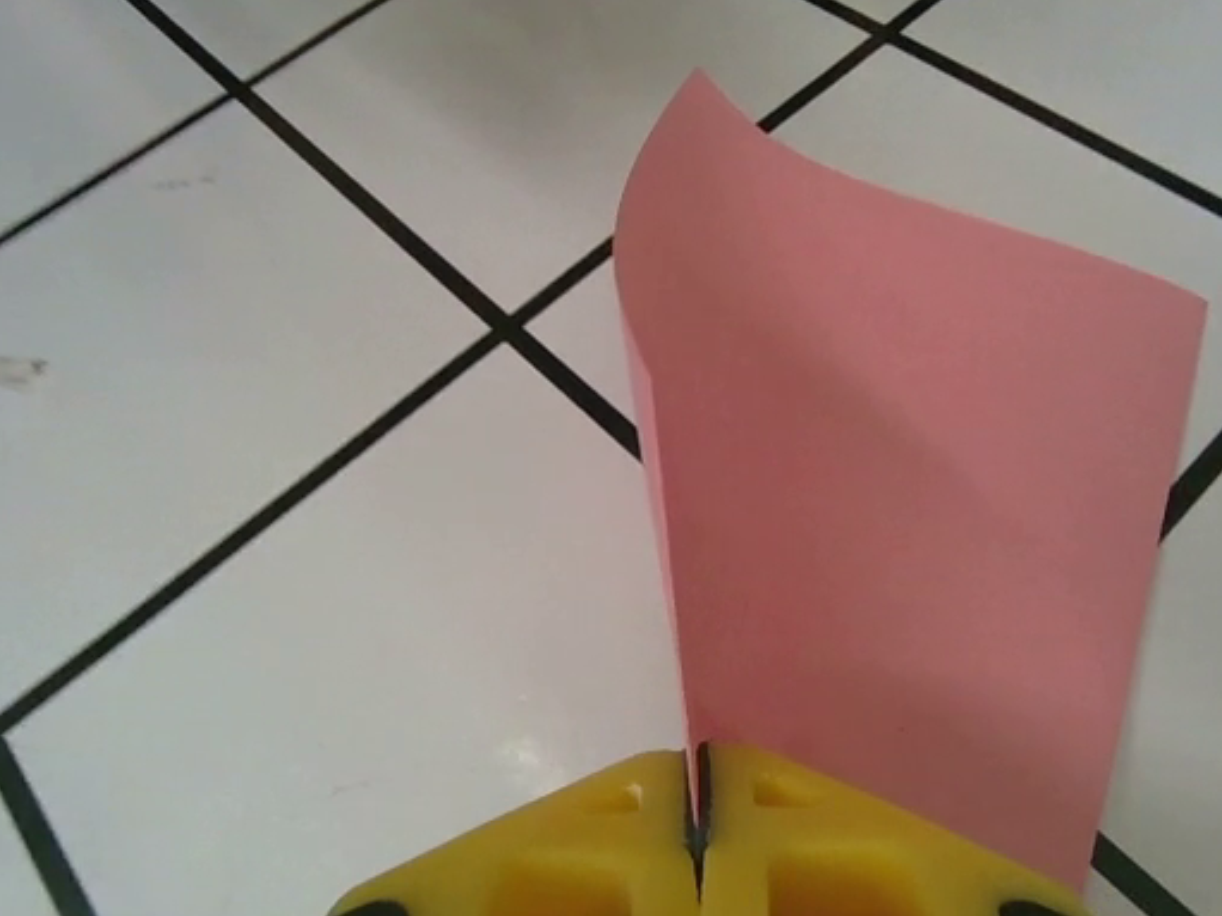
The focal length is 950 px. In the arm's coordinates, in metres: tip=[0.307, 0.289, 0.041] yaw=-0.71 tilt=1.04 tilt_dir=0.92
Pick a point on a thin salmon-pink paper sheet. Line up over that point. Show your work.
Thin salmon-pink paper sheet: at (912, 410)
Spot straight below the gripper: (725, 861)
Offset right in the picture ~ 0.031 m
Offset up in the picture ~ 0.064 m
Picture right, in the arm's axes = (cos(yaw), sin(yaw)) = (cos(-0.71), sin(-0.71)) = (0.758, -0.652)
Picture up, in the arm's axes = (-sin(yaw), cos(yaw)) = (0.652, 0.758)
Move = offset right * picture right + offset up * picture up = 0.031 * (0.758, -0.652) + 0.064 * (0.652, 0.758) = (0.065, 0.028) m
New position = tip + move = (0.307, 0.289) + (0.065, 0.028) = (0.372, 0.317) m
Distance to move = sqrt(0.065**2 + 0.028**2) = 0.071 m
Lined up already (within 0.02 m)? 0.071 >= 0.02, so no
